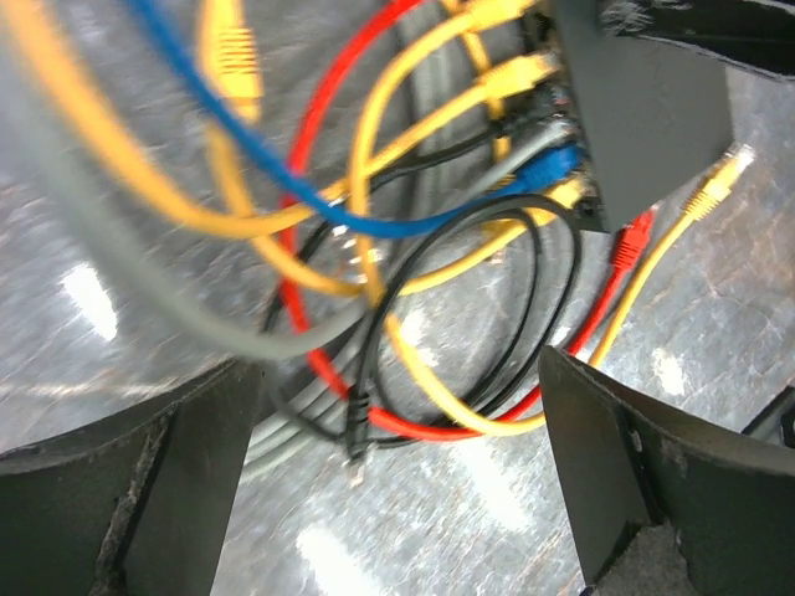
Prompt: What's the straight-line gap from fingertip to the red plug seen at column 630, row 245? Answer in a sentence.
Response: The gap from the gripper tips to the red plug seen at column 630, row 245 is around 7.3 in.

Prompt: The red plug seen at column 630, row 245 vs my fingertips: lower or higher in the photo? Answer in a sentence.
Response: The red plug seen at column 630, row 245 is higher in the photo.

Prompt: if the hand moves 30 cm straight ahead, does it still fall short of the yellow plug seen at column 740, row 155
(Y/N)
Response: N.

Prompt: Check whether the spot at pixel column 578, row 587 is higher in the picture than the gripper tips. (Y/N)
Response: N.

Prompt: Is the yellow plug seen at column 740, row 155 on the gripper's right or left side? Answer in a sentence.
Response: Aligning the TCP with the yellow plug seen at column 740, row 155 requires a shift to the right.

